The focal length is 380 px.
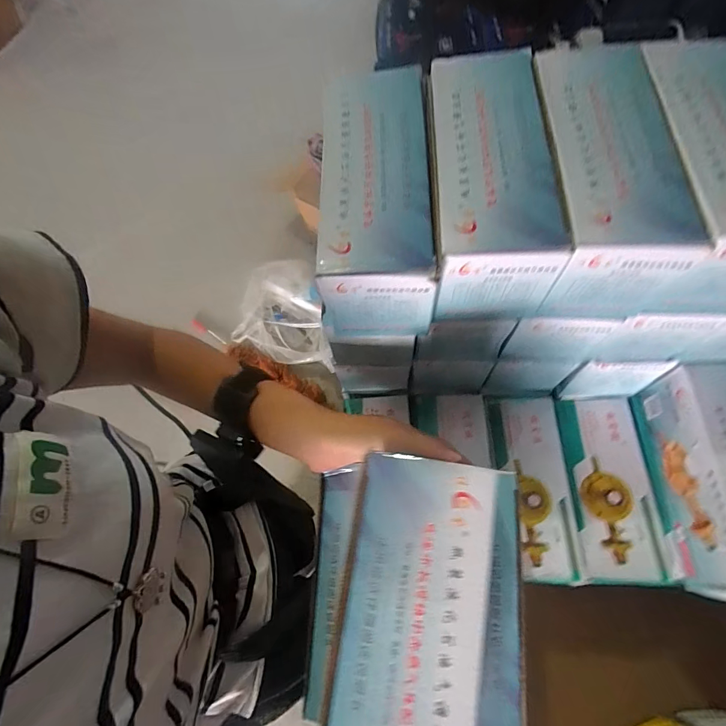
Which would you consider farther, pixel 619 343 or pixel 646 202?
pixel 619 343

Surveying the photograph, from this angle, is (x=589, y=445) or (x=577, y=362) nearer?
(x=577, y=362)

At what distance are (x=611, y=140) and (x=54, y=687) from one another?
0.422 meters

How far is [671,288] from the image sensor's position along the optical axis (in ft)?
0.871

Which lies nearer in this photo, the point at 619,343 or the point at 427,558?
the point at 427,558

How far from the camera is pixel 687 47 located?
0.304 metres

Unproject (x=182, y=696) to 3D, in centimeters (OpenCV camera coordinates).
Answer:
(-11.8, 21.8, 23.3)

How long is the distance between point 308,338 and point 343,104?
1.252 meters

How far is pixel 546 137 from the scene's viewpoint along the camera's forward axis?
0.270m

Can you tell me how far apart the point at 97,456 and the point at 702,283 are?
385 millimetres

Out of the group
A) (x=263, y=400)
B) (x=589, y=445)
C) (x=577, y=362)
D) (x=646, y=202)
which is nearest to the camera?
(x=646, y=202)

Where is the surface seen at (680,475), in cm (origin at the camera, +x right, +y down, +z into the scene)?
(29.2, 10.5, 36.2)

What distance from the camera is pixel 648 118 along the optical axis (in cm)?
27.5

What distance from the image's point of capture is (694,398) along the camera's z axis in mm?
350

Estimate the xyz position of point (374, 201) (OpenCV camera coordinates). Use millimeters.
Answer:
(7, -104, 256)

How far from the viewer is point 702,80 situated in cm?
28.7

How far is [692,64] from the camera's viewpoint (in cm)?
29.5

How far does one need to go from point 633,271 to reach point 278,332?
1405 millimetres

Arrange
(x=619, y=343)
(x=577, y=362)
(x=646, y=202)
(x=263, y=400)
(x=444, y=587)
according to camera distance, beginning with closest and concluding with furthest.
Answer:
(x=444, y=587)
(x=646, y=202)
(x=263, y=400)
(x=619, y=343)
(x=577, y=362)

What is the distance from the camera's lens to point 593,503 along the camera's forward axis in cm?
38.5

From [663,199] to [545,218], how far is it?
72 millimetres

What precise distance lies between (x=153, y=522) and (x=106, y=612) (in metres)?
0.051

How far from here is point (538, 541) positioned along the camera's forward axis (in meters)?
0.370
